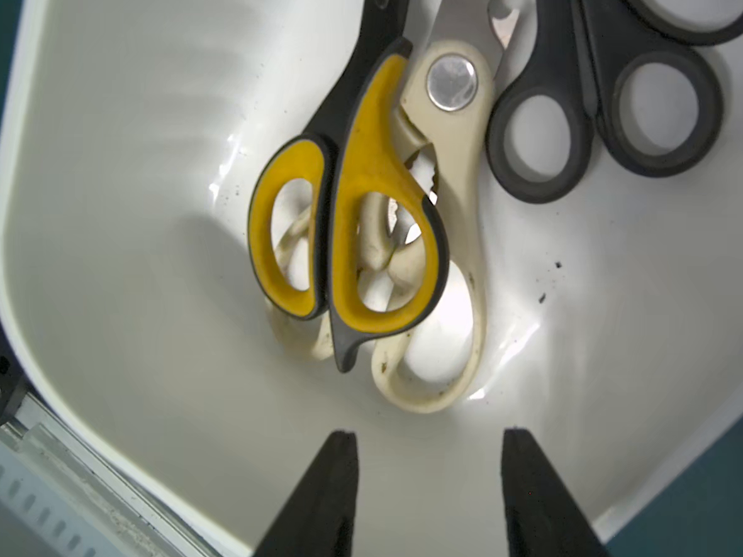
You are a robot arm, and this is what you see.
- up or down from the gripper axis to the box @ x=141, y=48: up
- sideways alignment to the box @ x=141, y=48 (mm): 77 to the left
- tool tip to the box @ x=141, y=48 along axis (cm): 6.0
